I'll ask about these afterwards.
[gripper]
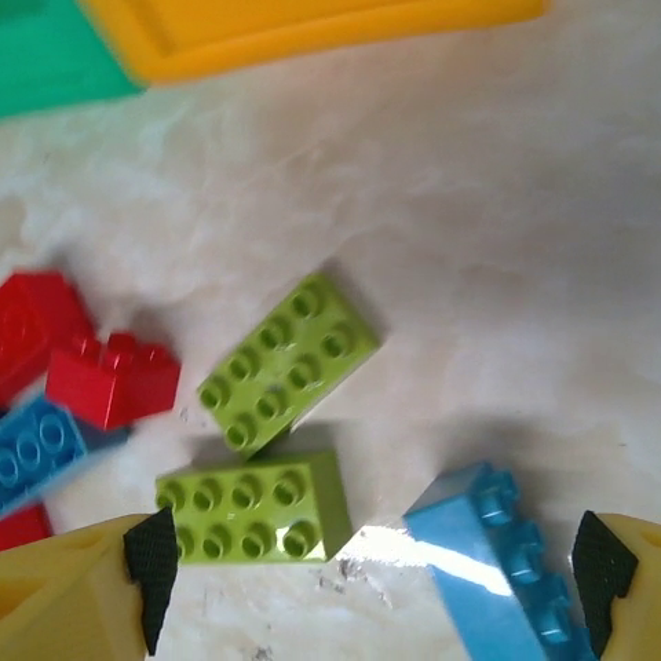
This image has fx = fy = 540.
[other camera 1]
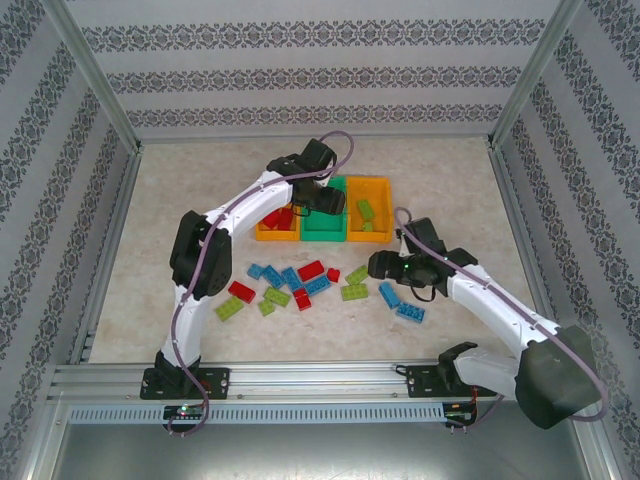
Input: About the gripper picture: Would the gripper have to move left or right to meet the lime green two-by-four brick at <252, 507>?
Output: left
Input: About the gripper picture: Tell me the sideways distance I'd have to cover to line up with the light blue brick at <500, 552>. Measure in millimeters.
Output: right: 33
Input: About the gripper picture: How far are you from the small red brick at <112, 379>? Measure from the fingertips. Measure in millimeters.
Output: 122
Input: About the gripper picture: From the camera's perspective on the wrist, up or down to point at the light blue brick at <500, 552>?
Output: down
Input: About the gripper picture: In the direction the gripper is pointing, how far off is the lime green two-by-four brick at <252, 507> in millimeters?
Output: 62
